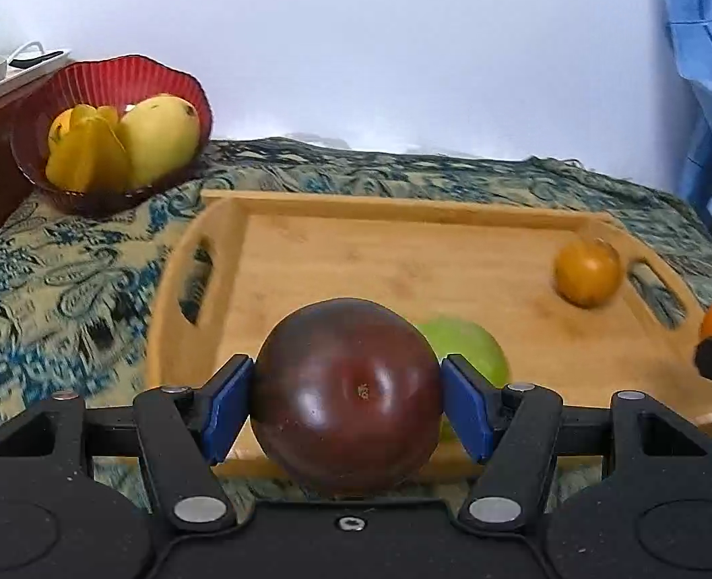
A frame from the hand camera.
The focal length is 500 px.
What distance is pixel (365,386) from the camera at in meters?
0.130 m

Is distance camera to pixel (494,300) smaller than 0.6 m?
Yep

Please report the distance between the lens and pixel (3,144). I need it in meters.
0.429 m

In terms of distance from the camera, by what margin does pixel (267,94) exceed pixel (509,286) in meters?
0.290 m

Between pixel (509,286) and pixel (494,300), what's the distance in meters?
0.023 m

